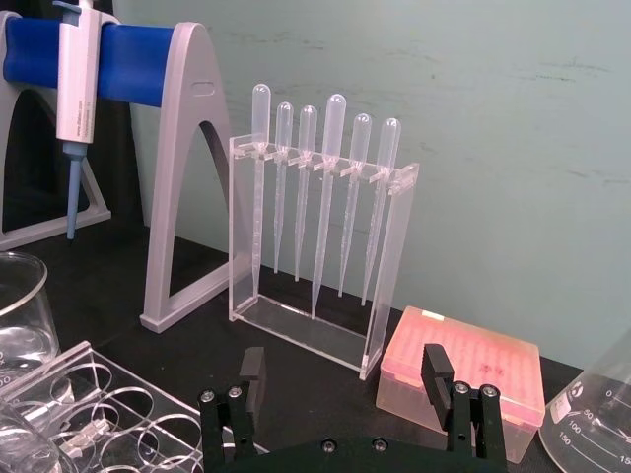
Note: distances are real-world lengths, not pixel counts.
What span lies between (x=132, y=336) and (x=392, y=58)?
55.1cm

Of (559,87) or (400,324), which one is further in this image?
(559,87)

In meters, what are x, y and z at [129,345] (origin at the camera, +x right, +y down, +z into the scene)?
(-0.174, 0.102, 0.363)

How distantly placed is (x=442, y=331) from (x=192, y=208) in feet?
2.457

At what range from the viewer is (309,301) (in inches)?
17.46

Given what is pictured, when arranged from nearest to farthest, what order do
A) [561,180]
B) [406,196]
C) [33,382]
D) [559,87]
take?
[33,382] → [406,196] → [559,87] → [561,180]

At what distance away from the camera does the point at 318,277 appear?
1.186 feet

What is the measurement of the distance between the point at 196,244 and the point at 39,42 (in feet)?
0.951

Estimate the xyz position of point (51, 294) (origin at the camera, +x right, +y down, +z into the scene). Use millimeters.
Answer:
(-290, 63, 425)

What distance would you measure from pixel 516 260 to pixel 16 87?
0.753m

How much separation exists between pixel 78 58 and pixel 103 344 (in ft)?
0.867

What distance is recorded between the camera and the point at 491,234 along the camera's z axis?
65.8cm

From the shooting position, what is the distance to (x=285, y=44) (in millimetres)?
693

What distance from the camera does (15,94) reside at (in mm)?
450

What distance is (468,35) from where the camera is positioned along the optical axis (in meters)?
0.568

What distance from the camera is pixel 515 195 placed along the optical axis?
0.619 metres

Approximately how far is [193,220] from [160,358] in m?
0.651

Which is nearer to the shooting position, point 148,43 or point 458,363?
point 458,363

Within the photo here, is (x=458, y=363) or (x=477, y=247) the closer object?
(x=458, y=363)

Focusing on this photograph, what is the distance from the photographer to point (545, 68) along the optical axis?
1.779 feet

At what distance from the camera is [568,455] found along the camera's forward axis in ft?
0.888

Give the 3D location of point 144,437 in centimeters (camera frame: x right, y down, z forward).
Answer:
(-12.2, 14.4, 27.7)

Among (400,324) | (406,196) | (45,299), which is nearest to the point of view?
(45,299)
